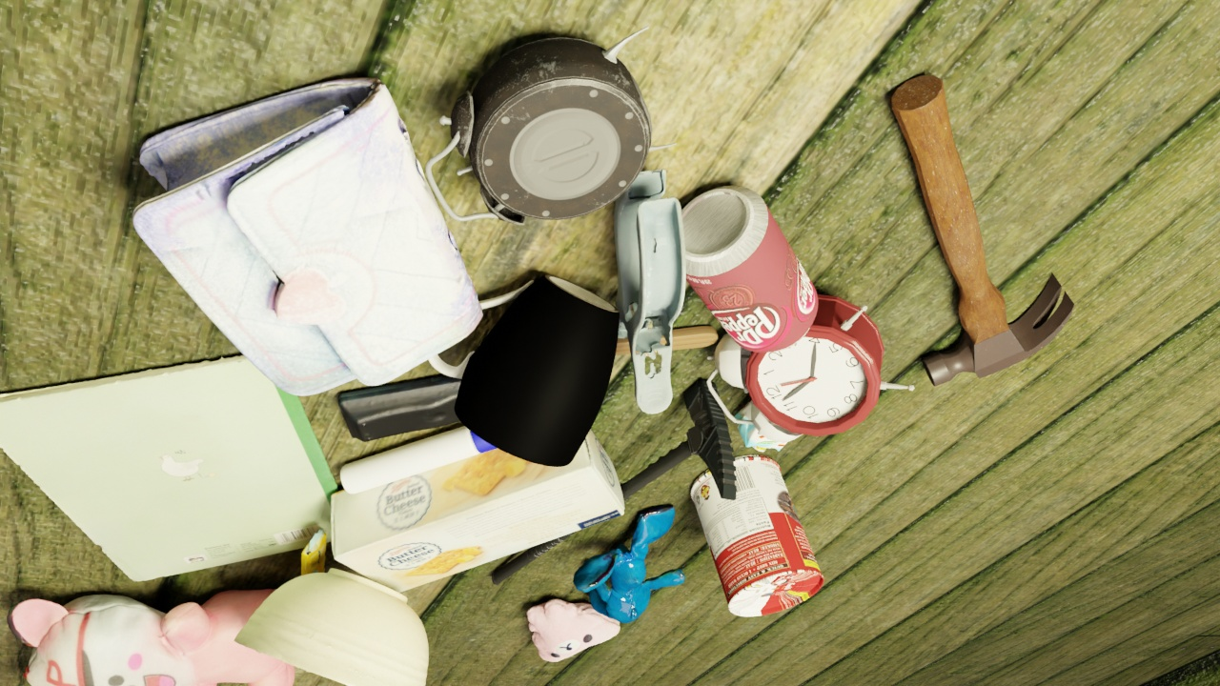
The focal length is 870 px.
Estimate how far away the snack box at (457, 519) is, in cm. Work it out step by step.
Edge pixels: (331, 541), (605, 451)
Actual size across the line of sight ≈ 22.7 cm
Size in pixels = √((605 - 331)² + (541 - 451)²) = 288 px
Distance from the camera = focal length · actual size / size in pixels = 870 · 22.7 / 288 = 68.6 cm
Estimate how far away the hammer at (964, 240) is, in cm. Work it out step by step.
Edge pixels: (941, 80), (978, 377)
Actual size across the line of sight ≈ 20.8 cm
Size in pixels = √((978 - 941)² + (377 - 80)²) = 299 px
Distance from the camera = focal length · actual size / size in pixels = 870 · 20.8 / 299 = 60.5 cm
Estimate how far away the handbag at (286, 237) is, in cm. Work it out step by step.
Edge pixels: (255, 100), (378, 384)
Actual size across the line of sight ≈ 16.1 cm
Size in pixels = √((378 - 255)² + (384 - 100)²) = 309 px
Distance from the camera = focal length · actual size / size in pixels = 870 · 16.1 / 309 = 45.3 cm
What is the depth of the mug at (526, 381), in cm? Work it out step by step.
Edge pixels: (585, 289), (500, 449)
Actual size across the line of sight ≈ 11.3 cm
Size in pixels = √((585 - 500)² + (449 - 289)²) = 181 px
Distance from the camera = focal length · actual size / size in pixels = 870 · 11.3 / 181 = 54.3 cm
